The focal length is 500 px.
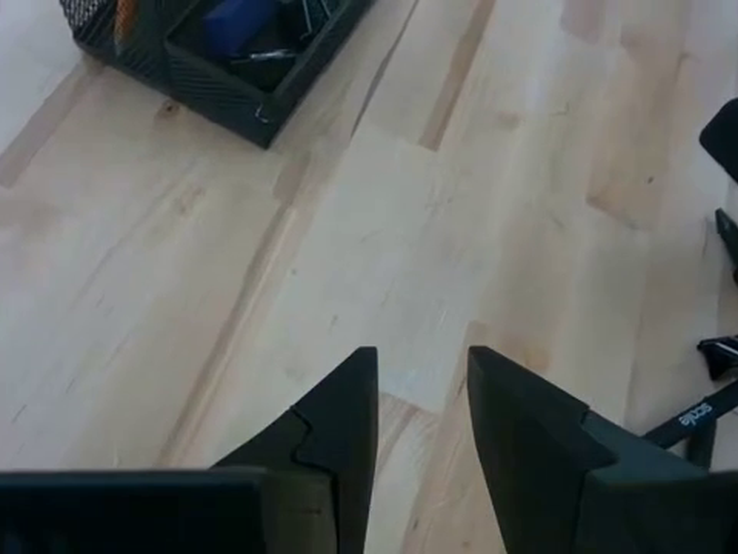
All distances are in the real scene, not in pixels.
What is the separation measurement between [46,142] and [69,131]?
0.42 inches

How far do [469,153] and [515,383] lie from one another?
0.679ft

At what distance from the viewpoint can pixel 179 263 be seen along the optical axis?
216 mm

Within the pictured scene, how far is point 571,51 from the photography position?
0.316 meters

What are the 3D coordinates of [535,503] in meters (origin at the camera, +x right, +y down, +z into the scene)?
(0.024, 0.033, 0.071)

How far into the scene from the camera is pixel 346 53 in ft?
0.904

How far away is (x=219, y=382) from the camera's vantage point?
20.3 cm

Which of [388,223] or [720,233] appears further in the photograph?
[720,233]

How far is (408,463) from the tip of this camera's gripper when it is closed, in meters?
0.114

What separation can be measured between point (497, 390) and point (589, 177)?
0.775 feet

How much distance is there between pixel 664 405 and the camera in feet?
0.792

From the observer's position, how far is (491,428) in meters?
0.089

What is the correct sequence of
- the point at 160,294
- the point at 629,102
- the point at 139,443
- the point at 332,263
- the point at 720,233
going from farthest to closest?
1. the point at 629,102
2. the point at 720,233
3. the point at 332,263
4. the point at 160,294
5. the point at 139,443

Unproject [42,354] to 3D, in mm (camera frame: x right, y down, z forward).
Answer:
(-126, 30, 193)

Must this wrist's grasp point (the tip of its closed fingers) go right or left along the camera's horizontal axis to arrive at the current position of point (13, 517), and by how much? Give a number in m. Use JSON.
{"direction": "left", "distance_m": 0.038}

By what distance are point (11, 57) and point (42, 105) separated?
2.9 cm

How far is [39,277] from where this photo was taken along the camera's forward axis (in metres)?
0.202

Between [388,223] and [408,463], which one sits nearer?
[408,463]

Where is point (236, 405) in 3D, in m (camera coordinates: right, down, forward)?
(-0.054, 0.052, 0.201)

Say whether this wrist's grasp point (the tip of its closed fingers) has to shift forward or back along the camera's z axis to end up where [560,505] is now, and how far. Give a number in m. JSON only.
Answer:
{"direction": "back", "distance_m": 0.046}

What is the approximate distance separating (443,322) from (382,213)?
6.1 centimetres

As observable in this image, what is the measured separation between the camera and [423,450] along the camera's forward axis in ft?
0.690

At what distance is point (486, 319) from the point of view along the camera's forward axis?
0.237 m

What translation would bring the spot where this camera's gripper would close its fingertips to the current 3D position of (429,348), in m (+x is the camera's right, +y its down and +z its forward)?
(0.015, 0.012, 0.117)

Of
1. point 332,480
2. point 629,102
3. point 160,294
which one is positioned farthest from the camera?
point 629,102

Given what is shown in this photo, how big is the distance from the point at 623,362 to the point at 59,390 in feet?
0.824

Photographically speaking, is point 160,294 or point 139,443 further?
point 160,294
